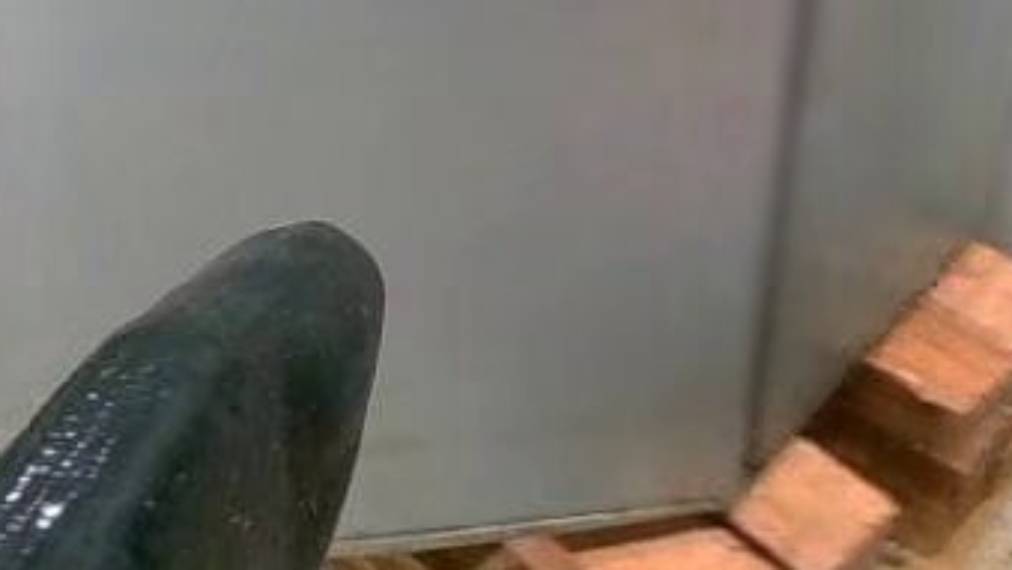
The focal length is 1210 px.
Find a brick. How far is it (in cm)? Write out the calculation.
Pixel: (813, 514)
Endpoints: (761, 473), (870, 562)
Size in pixels = √((870 - 761)² + (562 - 473)²) = 141 px
True size ≈ 9.4 cm
Distance from the camera = focal length · true size / size in pixels = 1210 · 9.4 / 141 = 80.7 cm
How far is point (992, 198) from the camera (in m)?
1.032
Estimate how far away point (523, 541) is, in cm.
82.4
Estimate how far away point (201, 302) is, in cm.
8.0
